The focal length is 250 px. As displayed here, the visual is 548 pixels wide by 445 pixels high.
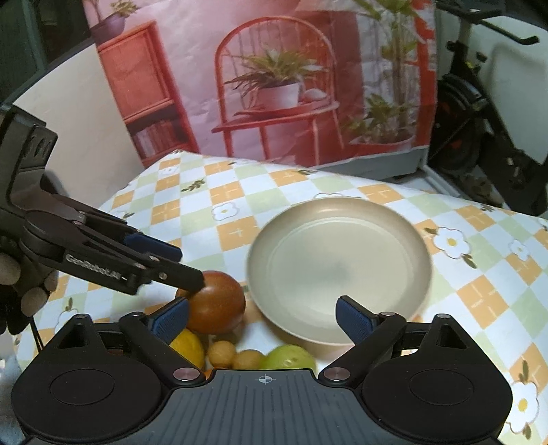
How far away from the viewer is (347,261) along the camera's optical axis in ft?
0.879

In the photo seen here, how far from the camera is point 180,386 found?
5.2cm

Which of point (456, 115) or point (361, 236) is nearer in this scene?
point (361, 236)

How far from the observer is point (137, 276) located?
0.137 metres

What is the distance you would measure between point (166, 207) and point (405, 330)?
421 mm

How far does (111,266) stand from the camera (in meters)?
0.126

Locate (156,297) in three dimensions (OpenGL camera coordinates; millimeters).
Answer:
(-129, -71, -286)

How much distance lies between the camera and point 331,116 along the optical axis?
2.745 ft

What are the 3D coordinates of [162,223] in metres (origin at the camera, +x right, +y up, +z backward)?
(-0.162, 0.026, -0.394)

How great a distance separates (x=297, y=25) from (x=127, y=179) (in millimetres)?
1011

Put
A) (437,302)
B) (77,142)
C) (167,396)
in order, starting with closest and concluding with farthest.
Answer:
(167,396) → (437,302) → (77,142)

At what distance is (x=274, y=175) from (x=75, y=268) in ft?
1.215

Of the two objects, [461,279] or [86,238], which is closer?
[86,238]

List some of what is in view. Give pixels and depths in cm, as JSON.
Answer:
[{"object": "empty plate", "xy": [338, 267], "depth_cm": 26.6}]

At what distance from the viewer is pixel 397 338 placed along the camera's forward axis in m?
0.072

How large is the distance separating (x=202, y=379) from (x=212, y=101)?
0.837 metres

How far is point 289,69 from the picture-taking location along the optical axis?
0.697 m

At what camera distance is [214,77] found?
673mm
